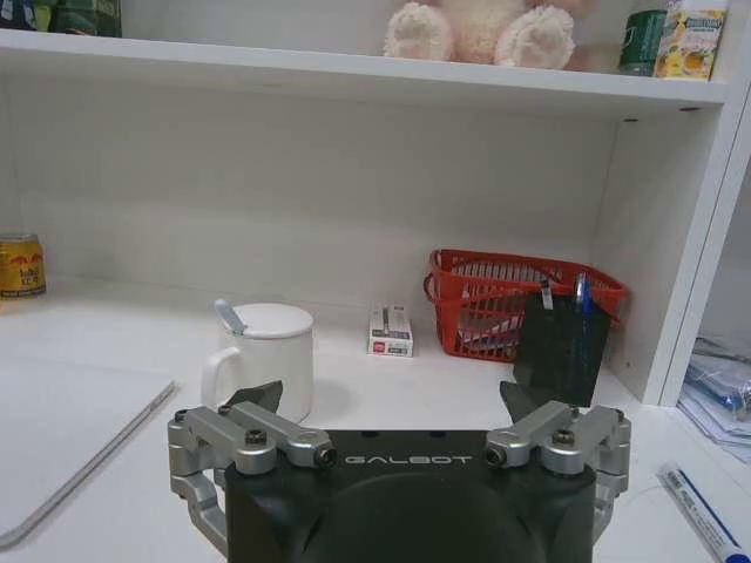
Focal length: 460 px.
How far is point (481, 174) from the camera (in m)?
0.707
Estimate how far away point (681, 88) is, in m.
0.439
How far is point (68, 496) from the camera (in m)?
0.319
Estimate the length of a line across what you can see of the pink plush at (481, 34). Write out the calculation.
True size ≈ 18.7 cm
Edge pixels: (387, 34), (572, 34)
Apparent size = 572 - 387 = 185 px
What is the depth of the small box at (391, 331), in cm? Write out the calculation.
True size ≈ 5.8 cm
Edge pixels: (369, 331), (411, 331)
Apparent size = 411 - 369 = 42 px
Distance from the camera = focal length * true size / apparent size = 460 * 5.8 / 42 = 63.5 cm
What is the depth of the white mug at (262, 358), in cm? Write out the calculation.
True size ≈ 9.0 cm
Edge pixels: (218, 352), (313, 366)
Apparent size = sqrt((313 - 218)^2 + (366 - 352)^2) = 96 px
Distance from the camera = focal length * true size / apparent size = 460 * 9.0 / 96 = 43.1 cm
